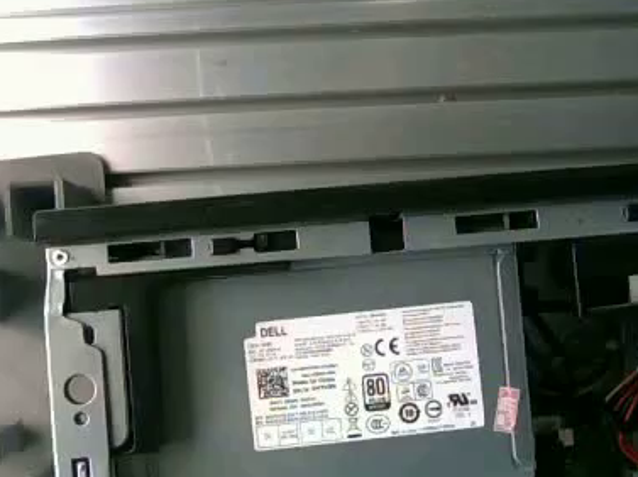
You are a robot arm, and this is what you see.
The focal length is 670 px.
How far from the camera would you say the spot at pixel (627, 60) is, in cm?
39.4
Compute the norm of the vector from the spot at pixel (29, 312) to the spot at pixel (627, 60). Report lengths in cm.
37.3
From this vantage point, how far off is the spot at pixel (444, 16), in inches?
15.5
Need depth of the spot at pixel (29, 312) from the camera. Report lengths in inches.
14.6
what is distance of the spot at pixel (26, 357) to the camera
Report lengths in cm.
37.0
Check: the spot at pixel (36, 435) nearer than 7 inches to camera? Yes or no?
no
